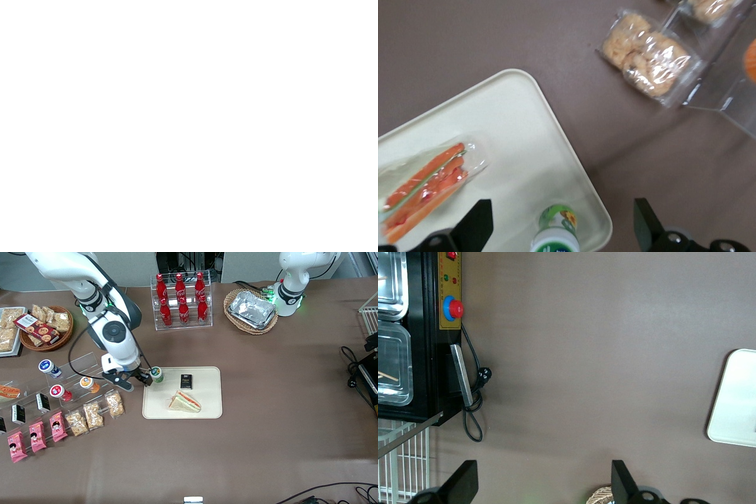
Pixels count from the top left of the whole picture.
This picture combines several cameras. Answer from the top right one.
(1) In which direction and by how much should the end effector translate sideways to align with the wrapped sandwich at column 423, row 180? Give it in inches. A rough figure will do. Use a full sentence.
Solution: With respect to the gripper tips, the lateral displacement of the wrapped sandwich at column 423, row 180 is 6 inches left.
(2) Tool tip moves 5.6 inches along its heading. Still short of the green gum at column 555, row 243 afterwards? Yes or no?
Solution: No
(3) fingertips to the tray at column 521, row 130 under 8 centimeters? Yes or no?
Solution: No
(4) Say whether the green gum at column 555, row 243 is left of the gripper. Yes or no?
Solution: Yes
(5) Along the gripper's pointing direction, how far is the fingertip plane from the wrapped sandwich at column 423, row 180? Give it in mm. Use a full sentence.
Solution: The axial distance from the jaws to the wrapped sandwich at column 423, row 180 is 97 millimeters.
